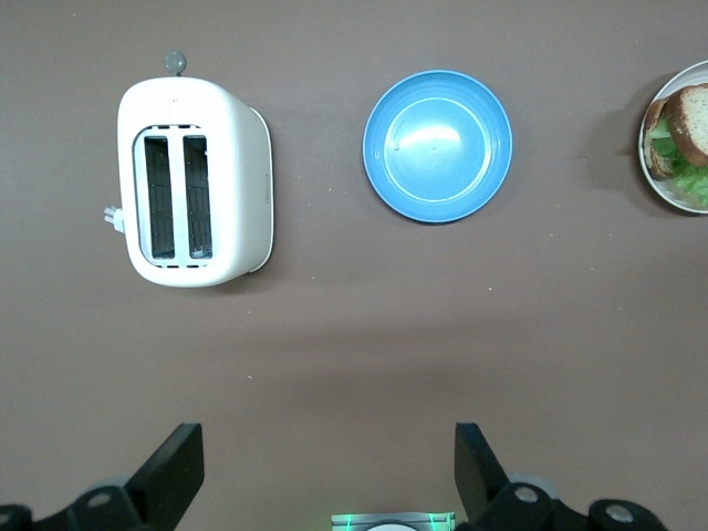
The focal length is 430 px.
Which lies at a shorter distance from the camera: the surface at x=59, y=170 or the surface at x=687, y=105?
the surface at x=687, y=105
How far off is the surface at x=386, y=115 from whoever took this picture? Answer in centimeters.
Maybe 58cm.
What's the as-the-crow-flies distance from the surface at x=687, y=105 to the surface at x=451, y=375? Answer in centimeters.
The distance is about 45cm.
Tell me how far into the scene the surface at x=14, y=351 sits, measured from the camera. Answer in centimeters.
Around 65cm.
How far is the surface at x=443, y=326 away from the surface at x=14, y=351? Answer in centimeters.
approx 65cm
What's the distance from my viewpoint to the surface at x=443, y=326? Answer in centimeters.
Maybe 63cm.
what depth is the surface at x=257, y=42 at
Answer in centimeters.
I'd estimate 58cm.
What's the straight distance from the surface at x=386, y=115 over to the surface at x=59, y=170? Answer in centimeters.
Roughly 47cm in a straight line.
